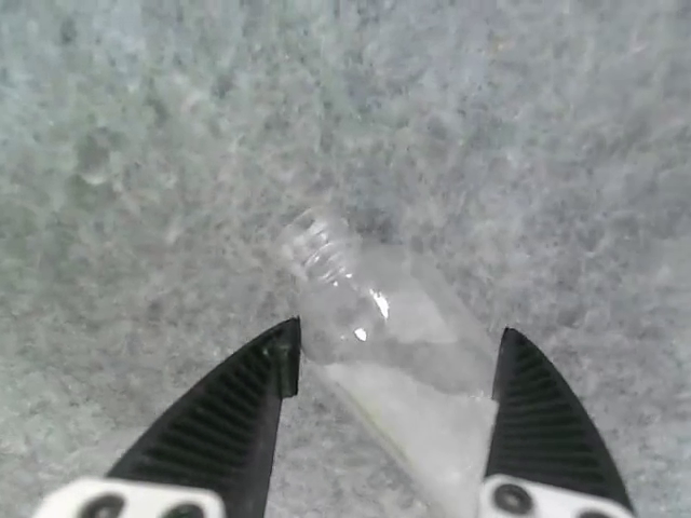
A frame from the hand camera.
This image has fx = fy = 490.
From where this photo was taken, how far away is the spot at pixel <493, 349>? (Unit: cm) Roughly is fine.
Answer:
Its depth is about 15 centimetres.
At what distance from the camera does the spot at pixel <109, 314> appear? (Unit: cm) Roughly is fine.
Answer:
Around 15 centimetres.
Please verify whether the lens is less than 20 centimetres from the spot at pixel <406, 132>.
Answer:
Yep.
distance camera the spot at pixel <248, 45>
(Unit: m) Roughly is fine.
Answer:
Somewhere near 0.12 metres.
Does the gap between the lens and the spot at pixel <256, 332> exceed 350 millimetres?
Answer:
Nope.
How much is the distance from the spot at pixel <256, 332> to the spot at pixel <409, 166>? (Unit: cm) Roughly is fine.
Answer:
Estimated: 7 centimetres.
